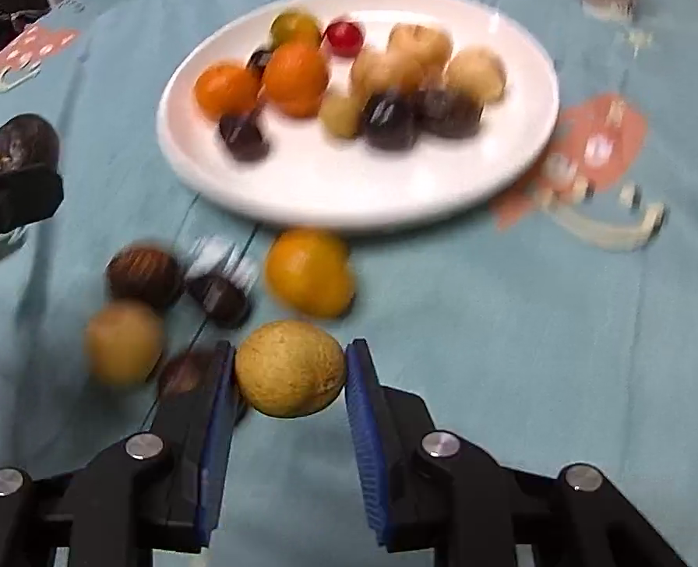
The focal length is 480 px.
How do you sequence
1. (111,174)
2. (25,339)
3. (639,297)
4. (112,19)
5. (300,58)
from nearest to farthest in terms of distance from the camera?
(639,297) < (25,339) < (300,58) < (111,174) < (112,19)

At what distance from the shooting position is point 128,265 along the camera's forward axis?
8.90 inches

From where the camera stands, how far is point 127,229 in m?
0.266

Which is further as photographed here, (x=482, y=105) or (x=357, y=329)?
(x=482, y=105)

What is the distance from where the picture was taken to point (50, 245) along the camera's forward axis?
0.264 meters

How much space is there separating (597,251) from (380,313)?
0.371ft

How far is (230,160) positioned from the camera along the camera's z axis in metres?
0.275

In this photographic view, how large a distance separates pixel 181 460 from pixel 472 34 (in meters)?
0.339

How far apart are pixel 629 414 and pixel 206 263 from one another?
0.721ft

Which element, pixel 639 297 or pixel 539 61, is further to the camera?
pixel 539 61

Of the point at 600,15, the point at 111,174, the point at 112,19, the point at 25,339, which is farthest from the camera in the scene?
the point at 112,19

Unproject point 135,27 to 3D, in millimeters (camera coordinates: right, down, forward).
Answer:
(-225, -273, 423)

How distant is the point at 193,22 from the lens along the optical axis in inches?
16.06

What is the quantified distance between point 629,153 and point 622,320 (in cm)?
11.1

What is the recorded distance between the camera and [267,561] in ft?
0.534

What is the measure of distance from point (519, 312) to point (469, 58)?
6.57 inches

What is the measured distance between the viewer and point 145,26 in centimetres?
42.1

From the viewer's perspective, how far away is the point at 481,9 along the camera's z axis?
1.006 ft

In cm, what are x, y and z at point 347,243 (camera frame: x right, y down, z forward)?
(-0.1, -2.0, 23.8)

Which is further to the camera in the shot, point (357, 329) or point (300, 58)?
point (300, 58)

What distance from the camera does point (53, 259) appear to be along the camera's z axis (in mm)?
258

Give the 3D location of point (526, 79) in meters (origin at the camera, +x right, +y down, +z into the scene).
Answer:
(0.117, -0.127, 0.273)

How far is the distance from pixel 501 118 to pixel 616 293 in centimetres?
13.1
